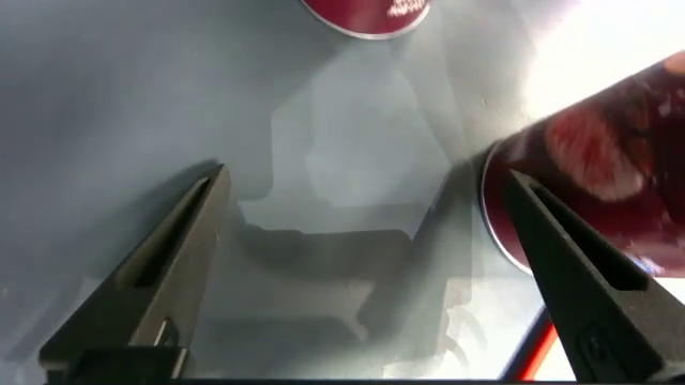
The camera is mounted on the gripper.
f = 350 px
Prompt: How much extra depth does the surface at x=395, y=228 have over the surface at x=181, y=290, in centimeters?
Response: 4.8cm

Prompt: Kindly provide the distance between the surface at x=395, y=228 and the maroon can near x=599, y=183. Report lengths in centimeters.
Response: 6.7cm

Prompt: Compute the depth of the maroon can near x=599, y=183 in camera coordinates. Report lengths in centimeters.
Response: 9.6cm

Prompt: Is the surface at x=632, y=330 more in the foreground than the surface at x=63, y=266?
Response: yes

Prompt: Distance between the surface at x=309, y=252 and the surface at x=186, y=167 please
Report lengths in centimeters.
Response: 5.4cm

